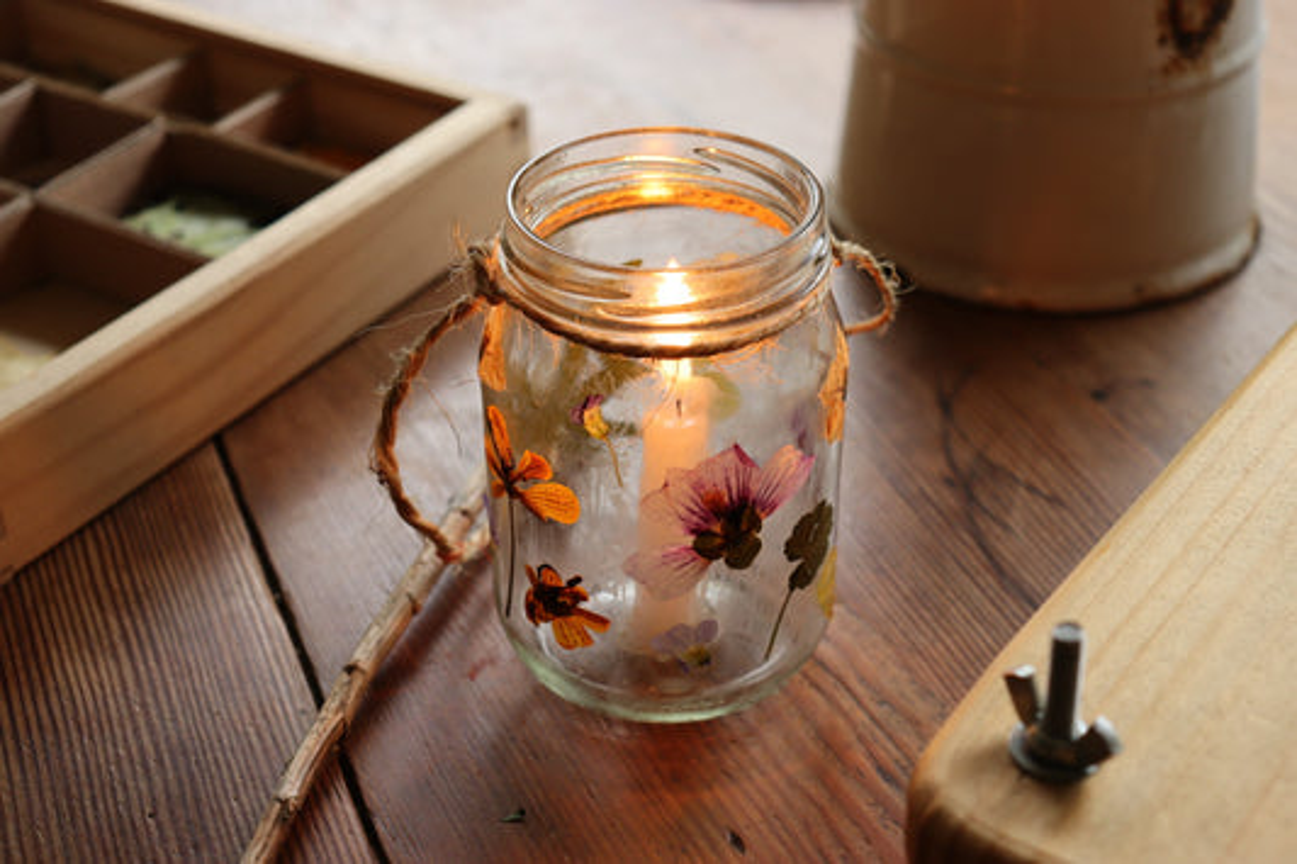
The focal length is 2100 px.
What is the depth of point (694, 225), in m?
0.525
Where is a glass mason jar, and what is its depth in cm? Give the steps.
Pixel: (665, 422)
Edge pixels: (665, 130), (665, 719)
Apparent size = 719 − 130 = 589 px
Actual size ≈ 13.6 cm
Distance from the camera = focal length × actual size ÷ apparent size = 2100 × 13.6 ÷ 589 = 48.5 cm
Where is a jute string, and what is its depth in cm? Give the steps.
Pixel: (492, 293)
Edge pixels: (380, 414), (872, 254)
Apparent size = √((872 − 380)² + (414 − 254)²) = 517 px
Actual size ≈ 11.9 cm
Distance from the camera = focal length × actual size ÷ apparent size = 2100 × 11.9 ÷ 517 = 48.3 cm
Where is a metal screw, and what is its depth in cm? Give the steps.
Pixel: (1059, 716)
Edge pixels: (1054, 629), (1062, 782)
Apparent size = √((1062 − 1054)² + (782 − 629)²) = 153 px
Actual size ≈ 2.9 cm
Distance from the camera = focal length × actual size ÷ apparent size = 2100 × 2.9 ÷ 153 = 39.8 cm
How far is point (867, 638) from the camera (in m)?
0.521
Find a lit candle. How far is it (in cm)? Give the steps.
Pixel: (665, 456)
Edge pixels: (650, 651), (685, 281)
Apparent size = √((685 − 650)² + (651 − 281)²) = 372 px
Actual size ≈ 8.3 cm
Distance from the camera = focal length × actual size ÷ apparent size = 2100 × 8.3 ÷ 372 = 46.9 cm
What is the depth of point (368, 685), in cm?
51.1
